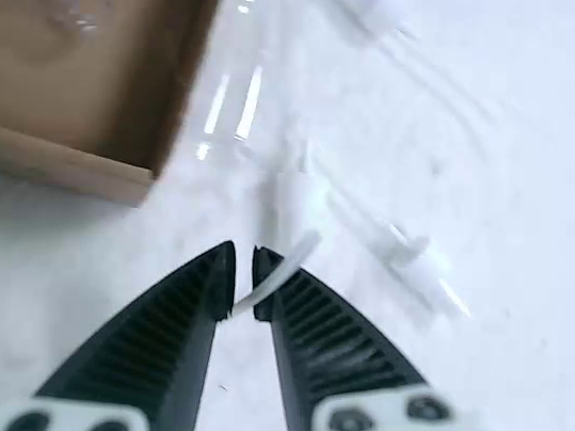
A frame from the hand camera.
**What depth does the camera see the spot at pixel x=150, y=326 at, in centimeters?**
10.0 centimeters

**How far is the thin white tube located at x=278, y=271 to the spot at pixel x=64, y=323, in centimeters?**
11.5 centimeters

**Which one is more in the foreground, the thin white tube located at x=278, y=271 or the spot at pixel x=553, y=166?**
the thin white tube located at x=278, y=271

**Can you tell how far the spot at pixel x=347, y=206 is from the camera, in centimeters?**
23.6 centimeters

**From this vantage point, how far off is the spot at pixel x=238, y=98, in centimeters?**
22.3 centimeters

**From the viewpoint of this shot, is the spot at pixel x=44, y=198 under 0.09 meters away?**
no

